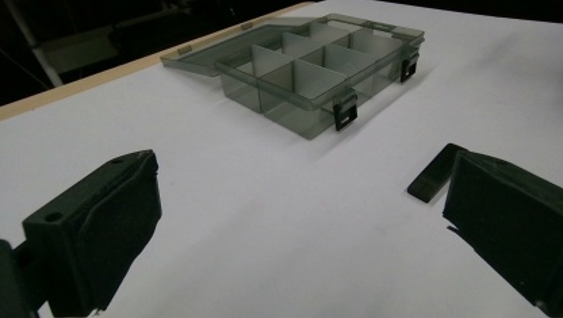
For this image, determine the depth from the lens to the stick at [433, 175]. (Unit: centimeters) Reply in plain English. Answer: Measured from the camera, the stick at [433, 175] is 20.6 cm away.
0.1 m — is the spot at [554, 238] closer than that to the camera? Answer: Yes.
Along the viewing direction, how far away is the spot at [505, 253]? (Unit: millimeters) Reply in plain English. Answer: The range from the camera to the spot at [505, 253] is 62 mm.
